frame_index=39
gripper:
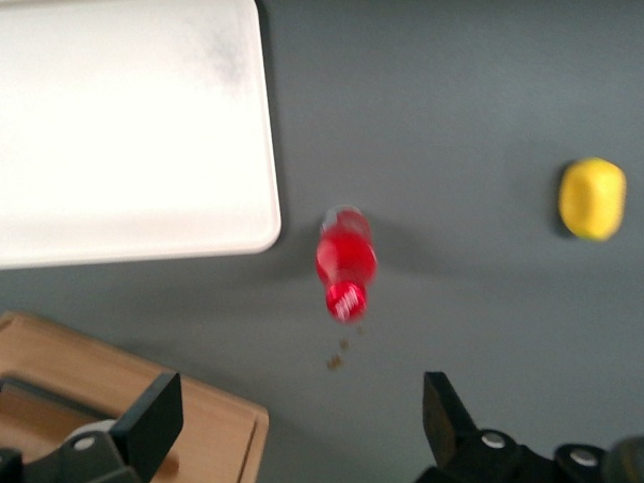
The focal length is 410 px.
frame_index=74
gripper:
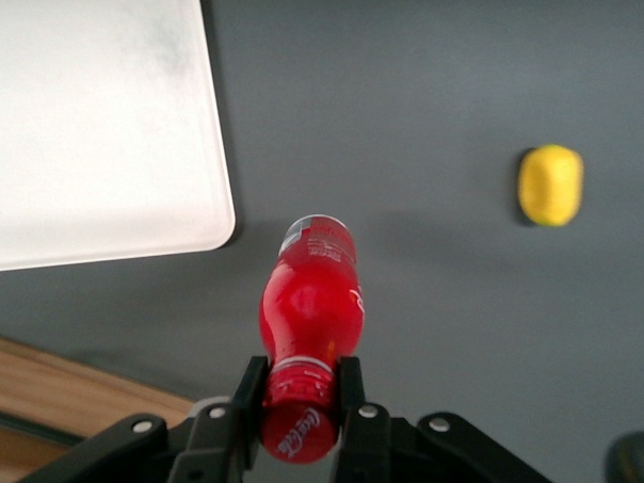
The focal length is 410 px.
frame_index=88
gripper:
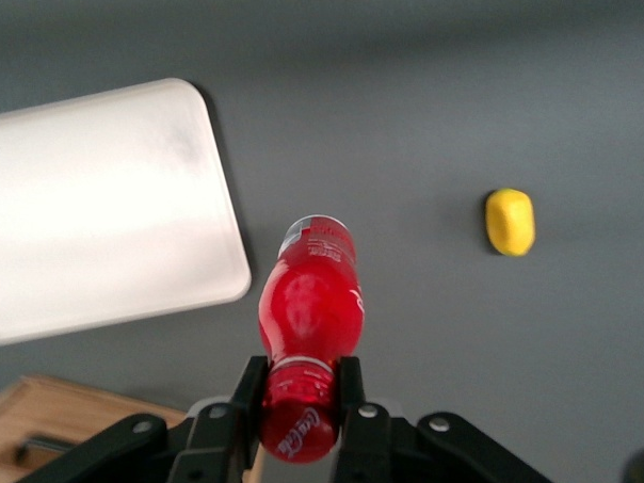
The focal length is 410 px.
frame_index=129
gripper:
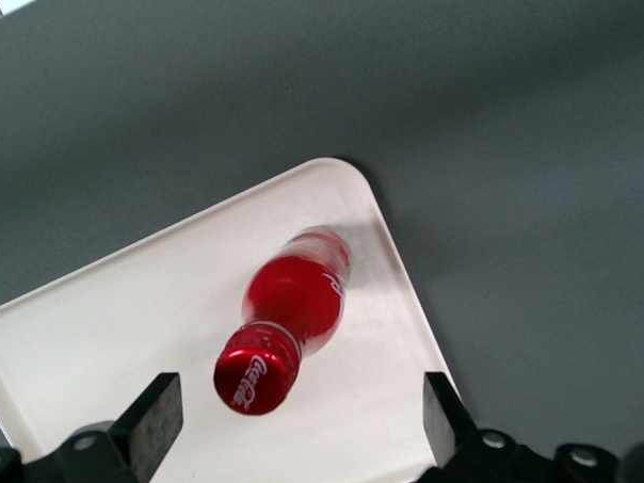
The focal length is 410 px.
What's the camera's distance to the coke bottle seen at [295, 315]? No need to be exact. 178 mm
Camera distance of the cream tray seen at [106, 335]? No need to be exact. 337 mm
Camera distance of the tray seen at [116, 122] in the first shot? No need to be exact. 417 mm
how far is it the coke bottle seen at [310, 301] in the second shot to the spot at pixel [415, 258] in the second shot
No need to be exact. 293 mm
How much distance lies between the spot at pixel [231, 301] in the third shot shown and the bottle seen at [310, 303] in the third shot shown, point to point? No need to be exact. 375 mm
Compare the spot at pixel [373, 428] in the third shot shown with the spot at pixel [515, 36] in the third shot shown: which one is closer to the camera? the spot at pixel [373, 428] in the third shot shown
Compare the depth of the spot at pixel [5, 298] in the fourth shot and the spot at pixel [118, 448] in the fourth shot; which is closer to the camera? the spot at pixel [118, 448] in the fourth shot
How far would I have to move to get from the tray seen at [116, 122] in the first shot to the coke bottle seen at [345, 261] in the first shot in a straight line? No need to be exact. 287 mm
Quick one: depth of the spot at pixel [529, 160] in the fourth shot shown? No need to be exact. 289 mm
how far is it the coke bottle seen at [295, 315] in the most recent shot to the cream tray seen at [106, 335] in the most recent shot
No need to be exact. 234 mm
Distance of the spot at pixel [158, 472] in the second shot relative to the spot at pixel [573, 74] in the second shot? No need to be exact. 469 mm
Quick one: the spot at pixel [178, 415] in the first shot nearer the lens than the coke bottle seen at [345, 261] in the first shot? yes
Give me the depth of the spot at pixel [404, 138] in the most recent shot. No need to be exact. 293 mm
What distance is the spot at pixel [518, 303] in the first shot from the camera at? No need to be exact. 468 mm
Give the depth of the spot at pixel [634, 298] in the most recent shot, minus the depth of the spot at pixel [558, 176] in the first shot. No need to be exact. -125 mm
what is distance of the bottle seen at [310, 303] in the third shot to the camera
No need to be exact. 173 mm
